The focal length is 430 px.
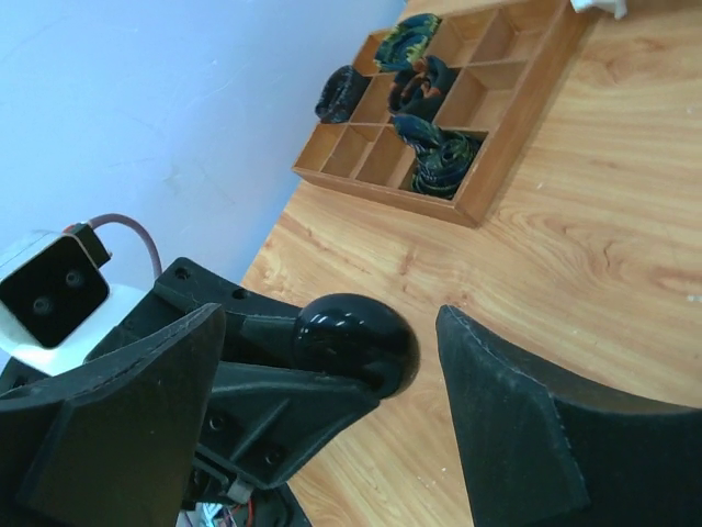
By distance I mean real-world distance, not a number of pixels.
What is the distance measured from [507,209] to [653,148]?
128mm

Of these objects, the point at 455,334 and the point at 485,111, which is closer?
the point at 455,334

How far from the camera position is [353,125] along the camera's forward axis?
1.997ft

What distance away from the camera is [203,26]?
61.7cm

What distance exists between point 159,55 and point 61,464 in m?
0.66

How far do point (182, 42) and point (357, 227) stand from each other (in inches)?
14.55

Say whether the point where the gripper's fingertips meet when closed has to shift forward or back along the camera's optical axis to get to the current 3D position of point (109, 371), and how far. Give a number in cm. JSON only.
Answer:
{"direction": "back", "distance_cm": 6.2}

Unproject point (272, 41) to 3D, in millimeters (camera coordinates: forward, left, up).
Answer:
(676, 120, 349)

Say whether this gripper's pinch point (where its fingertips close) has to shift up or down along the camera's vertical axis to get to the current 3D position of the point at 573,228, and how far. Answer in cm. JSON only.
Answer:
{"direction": "up", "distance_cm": 4.7}

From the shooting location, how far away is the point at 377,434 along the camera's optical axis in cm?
42.4

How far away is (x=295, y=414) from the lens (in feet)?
0.55

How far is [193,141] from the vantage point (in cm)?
66.0

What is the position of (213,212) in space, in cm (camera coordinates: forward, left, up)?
(71.2, 22.5, 8.0)

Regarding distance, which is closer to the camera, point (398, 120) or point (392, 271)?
point (398, 120)

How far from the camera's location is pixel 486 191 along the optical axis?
43.2 centimetres

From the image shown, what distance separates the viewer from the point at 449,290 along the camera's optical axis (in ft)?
1.43

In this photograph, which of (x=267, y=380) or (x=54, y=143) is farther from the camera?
(x=54, y=143)

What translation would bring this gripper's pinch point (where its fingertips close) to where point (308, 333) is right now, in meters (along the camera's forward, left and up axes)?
(0.001, 0.007, -0.006)

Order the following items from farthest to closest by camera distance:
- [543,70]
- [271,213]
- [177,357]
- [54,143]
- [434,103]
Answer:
1. [271,213]
2. [54,143]
3. [434,103]
4. [543,70]
5. [177,357]

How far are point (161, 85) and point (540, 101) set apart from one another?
0.51 metres

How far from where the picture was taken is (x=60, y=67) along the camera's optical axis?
54.6 centimetres

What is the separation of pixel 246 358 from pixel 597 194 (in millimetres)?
329

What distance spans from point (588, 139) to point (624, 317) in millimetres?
177

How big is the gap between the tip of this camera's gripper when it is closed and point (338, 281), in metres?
0.41

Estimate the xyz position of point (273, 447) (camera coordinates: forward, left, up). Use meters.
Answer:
(0.186, 0.032, -0.082)

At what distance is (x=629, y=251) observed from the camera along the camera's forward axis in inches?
13.14

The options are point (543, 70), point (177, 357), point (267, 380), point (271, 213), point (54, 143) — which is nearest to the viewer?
point (177, 357)
